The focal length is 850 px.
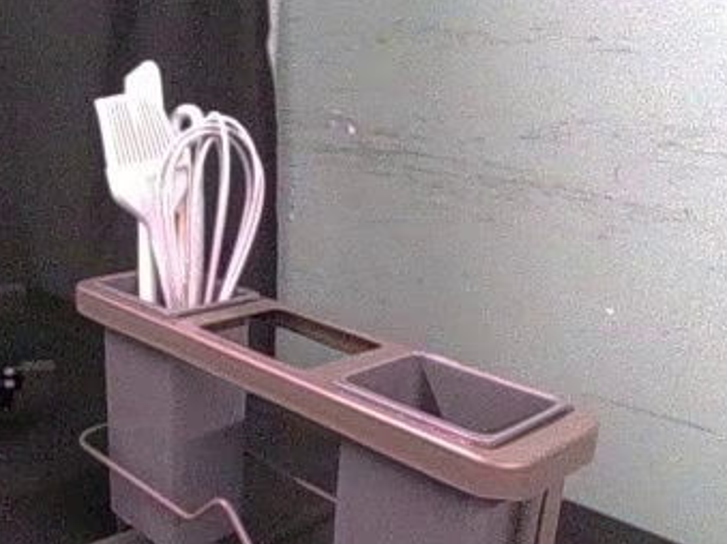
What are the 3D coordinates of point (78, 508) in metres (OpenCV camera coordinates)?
(-0.171, 0.142, 0.483)

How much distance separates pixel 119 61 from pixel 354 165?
28.4cm

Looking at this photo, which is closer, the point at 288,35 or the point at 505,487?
the point at 505,487

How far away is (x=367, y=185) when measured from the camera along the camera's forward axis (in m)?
0.971

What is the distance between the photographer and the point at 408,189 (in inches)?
36.90

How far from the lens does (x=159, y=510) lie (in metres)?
0.380

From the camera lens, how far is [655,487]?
0.834 meters

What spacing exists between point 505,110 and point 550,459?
63.7 centimetres

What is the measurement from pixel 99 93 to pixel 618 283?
558mm

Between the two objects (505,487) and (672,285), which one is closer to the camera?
(505,487)

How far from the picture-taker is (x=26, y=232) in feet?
2.924

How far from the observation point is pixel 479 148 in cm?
87.6

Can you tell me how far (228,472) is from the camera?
1.286ft

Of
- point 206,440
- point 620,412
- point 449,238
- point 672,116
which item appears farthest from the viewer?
point 449,238

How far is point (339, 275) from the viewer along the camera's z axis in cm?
102.5

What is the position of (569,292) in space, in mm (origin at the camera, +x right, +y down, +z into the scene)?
(196, 21, 847)

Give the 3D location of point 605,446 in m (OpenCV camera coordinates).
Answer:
(0.236, 0.173, 0.855)

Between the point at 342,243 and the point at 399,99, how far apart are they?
0.185m

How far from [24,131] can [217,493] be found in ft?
1.992

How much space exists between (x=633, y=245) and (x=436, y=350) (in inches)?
9.93

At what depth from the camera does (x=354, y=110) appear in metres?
0.960

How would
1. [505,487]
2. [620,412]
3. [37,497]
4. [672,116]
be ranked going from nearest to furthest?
[505,487]
[37,497]
[672,116]
[620,412]
